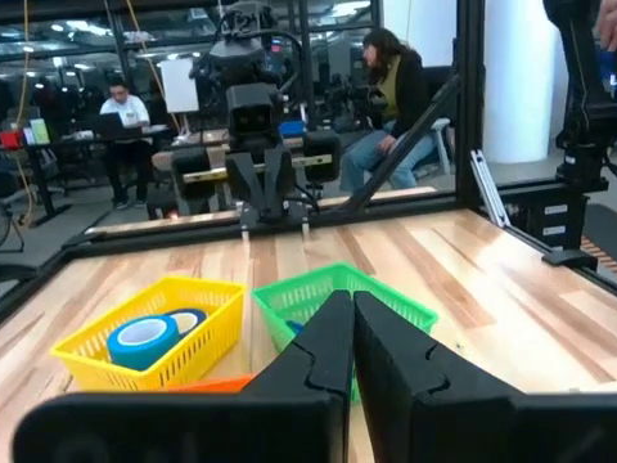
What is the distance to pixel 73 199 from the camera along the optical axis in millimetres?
4373

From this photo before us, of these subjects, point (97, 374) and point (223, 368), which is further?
point (223, 368)

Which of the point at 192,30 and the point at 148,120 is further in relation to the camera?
the point at 192,30

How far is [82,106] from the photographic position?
398.4 cm

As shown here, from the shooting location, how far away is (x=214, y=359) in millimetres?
397

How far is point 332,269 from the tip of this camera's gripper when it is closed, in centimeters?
34.9

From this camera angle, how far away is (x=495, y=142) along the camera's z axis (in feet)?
12.743

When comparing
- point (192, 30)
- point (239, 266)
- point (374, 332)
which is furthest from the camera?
point (192, 30)

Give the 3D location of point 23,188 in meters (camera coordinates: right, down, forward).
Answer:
(-2.674, -0.404, 3.926)

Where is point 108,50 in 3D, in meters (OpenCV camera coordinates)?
(-1.872, -1.693, 3.922)

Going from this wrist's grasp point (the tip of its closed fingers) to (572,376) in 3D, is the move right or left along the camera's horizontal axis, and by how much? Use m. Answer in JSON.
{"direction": "right", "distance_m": 0.208}

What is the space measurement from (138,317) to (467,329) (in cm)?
33.8

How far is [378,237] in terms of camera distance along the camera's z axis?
68.5 centimetres

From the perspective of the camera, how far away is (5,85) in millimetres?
3928

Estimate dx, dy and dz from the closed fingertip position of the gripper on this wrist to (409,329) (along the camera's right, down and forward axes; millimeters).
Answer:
(8, -1, -29)

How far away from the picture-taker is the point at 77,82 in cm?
394.6

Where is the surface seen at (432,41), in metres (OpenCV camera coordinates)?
(1.215, -1.853, 4.048)

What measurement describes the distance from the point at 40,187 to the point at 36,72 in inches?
42.50

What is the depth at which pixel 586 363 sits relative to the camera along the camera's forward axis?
1.146 feet

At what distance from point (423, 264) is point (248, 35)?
14.45 inches

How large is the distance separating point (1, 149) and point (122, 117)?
116.1cm

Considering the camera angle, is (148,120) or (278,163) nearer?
(278,163)

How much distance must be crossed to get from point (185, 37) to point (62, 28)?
113.7 centimetres

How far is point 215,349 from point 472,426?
0.378 metres

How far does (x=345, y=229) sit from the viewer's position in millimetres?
736

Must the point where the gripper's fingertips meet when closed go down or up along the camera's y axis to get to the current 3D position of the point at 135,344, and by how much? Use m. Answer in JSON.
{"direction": "down", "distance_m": 0.077}

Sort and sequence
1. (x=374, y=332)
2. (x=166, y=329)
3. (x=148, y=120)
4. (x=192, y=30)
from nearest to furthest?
(x=374, y=332), (x=166, y=329), (x=148, y=120), (x=192, y=30)
